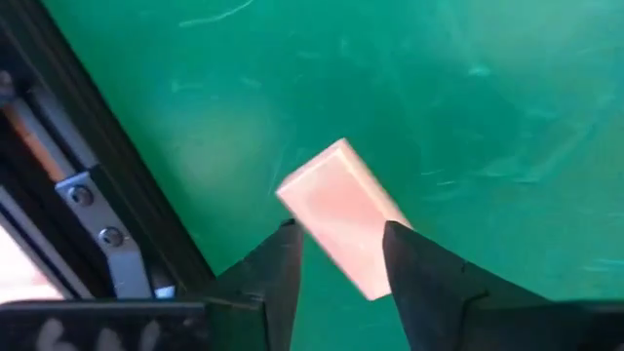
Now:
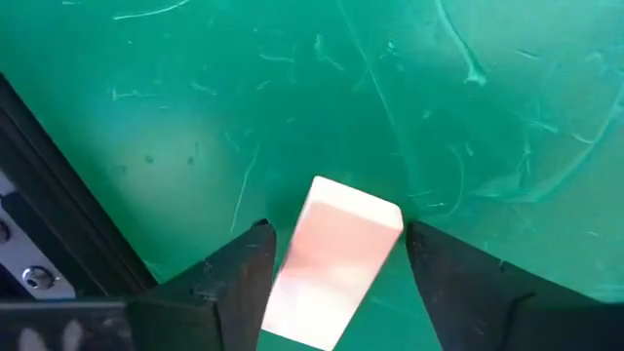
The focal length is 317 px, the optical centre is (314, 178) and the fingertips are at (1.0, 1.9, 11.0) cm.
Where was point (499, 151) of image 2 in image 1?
[502, 135]
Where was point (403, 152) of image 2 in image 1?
[415, 136]
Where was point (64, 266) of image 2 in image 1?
[132, 228]
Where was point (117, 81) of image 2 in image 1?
[179, 76]
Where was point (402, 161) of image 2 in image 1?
[415, 143]
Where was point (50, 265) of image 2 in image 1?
[121, 227]
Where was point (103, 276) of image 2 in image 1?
[160, 239]
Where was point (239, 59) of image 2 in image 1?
[278, 57]
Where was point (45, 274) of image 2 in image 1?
[117, 234]
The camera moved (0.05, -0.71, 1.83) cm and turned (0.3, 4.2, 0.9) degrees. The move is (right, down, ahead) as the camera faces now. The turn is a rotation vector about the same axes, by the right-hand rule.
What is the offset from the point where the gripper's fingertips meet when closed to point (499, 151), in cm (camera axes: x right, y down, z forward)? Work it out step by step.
Match in image 1: (502, 135)
Lens distortion: small
With the camera's turn undone = (502, 135) rotated by (-0.3, -4.2, -0.9) degrees = (471, 136)
Shift in x = 471 - 499 = -28 px
Pixels from centre = 471 - 314 = 157 px
Depth = (focal length * move right - pixels from centre * move ahead) / shift = (317 * 0.05 - 157 * 1.83) / (-28) = (15.85 - 287.31) / (-28) = -271.46 / (-28) = 9.7 cm
Right of the camera = (x - centre x) * depth / focal length = (499 - 314) * 9.7 / 317 = 5.7 cm
Down from the camera = (y - centre y) * depth / focal length = (151 - 178) * 9.7 / 317 = -0.8 cm
Offset = (right, down, depth) - fingertips = (5.7, -0.8, 9.7) - (1.0, 1.9, 11.0) = (4.7, -2.7, -1.3) cm
Between the fingers? no
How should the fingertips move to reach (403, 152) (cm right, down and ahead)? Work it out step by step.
Match in image 1: (415, 136)
Lens distortion: small
With the camera's turn undone = (415, 136) rotated by (-0.3, -4.2, -0.9) degrees = (389, 137)
Shift in y = 137 - 152 = -15 px
Pixels from centre = 137 - 178 = -41 px
Depth = (focal length * move down - pixels from centre * move ahead) / shift = (317 * (-0.71) - (-41) * 1.83) / (-15) = (-225.07 - (-75.03)) / (-15) = -150.04 / (-15) = 10.0 cm
Right of the camera = (x - centre x) * depth / focal length = (403 - 314) * 10.0 / 317 = 2.8 cm
Down from the camera = (y - centre y) * depth / focal length = (152 - 178) * 10.0 / 317 = -0.8 cm
Offset = (right, down, depth) - fingertips = (2.8, -0.8, 10.0) - (1.0, 1.9, 11.0) = (1.8, -2.7, -1.0) cm
Between the fingers? no
